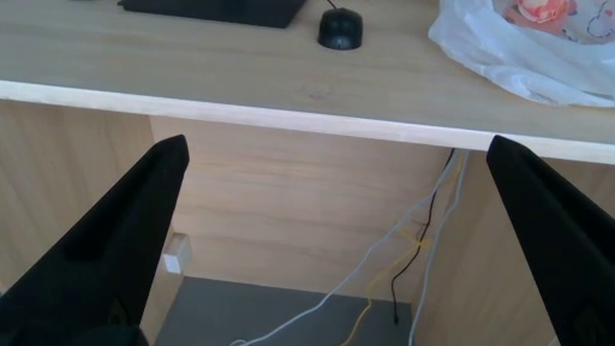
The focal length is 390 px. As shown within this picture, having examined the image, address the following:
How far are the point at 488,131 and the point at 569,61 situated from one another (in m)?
0.087

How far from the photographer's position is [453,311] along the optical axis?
840 millimetres

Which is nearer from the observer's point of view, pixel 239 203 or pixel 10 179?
pixel 10 179

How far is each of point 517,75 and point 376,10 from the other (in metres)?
0.263

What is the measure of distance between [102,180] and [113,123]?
0.114m

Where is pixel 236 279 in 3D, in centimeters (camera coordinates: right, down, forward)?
(-22.5, 33.8, 124.9)

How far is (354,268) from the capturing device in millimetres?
1120

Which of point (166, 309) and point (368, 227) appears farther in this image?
point (166, 309)

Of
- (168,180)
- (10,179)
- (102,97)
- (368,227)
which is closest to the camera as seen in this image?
(168,180)

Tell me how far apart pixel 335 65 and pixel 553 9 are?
251 millimetres

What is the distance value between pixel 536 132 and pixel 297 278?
0.972m

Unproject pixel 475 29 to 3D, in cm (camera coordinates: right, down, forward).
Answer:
(16.3, -13.9, 37.3)

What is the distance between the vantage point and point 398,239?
1.013 meters

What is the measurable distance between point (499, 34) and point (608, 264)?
1.106ft

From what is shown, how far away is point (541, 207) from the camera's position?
0.322 feet

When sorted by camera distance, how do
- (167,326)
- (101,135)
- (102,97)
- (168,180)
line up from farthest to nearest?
(167,326) > (101,135) > (102,97) > (168,180)

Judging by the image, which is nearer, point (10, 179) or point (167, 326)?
point (10, 179)

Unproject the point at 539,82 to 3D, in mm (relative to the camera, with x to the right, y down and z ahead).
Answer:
(206, -80, 341)

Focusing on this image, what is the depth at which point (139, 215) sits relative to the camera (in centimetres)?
9.4

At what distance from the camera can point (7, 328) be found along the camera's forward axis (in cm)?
6.3

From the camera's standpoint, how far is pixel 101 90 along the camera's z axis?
1.076ft

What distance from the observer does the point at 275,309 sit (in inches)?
46.11

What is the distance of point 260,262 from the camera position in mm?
1178
